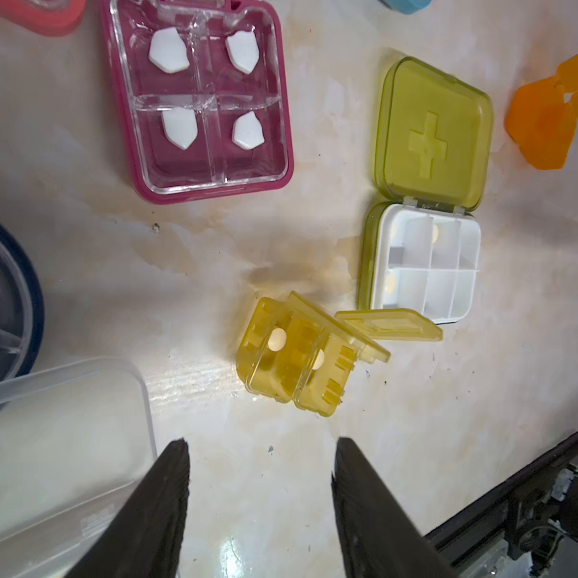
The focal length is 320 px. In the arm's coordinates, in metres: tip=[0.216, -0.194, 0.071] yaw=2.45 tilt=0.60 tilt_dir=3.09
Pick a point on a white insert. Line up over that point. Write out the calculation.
White insert: at (425, 271)
Where the gripper would land: (192, 385)
Error right in the picture ≈ 0.137 m
Error up in the picture ≈ 0.042 m
Picture right, in the arm's axes = (cos(yaw), sin(yaw)) = (cos(2.45), sin(2.45)) = (-0.770, 0.638)
Picture up, in the arm's axes = (-sin(yaw), cos(yaw)) = (-0.638, -0.770)
Move = error right · picture right + error up · picture up = 0.137 · (-0.770, 0.638) + 0.042 · (-0.638, -0.770) = (-0.132, 0.055) m
Target = tip + move = (0.216, -0.194) + (-0.132, 0.055) = (0.084, -0.139) m
Distance to move = √((-0.132)² + 0.055²) = 0.143 m
Lined up before the move (within 0.02 m)? 0.143 ≥ 0.02, so no
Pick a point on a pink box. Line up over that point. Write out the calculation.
Pink box: at (207, 171)
Where the gripper would land: (192, 385)
Error right in the picture ≈ 0.005 m
Error up in the picture ≈ 0.086 m
Picture right, in the arm's axes = (cos(yaw), sin(yaw)) = (cos(2.45), sin(2.45)) = (-0.770, 0.638)
Picture up, in the arm's axes = (-sin(yaw), cos(yaw)) = (-0.638, -0.770)
Move = error right · picture right + error up · picture up = 0.005 · (-0.770, 0.638) + 0.086 · (-0.638, -0.770) = (-0.059, -0.063) m
Target = tip + move = (0.216, -0.194) + (-0.059, -0.063) = (0.157, -0.257) m
Distance to move = √((-0.059)² + (-0.063)²) = 0.086 m
Lined up before the move (within 0.02 m)? 0.086 ≥ 0.02, so no
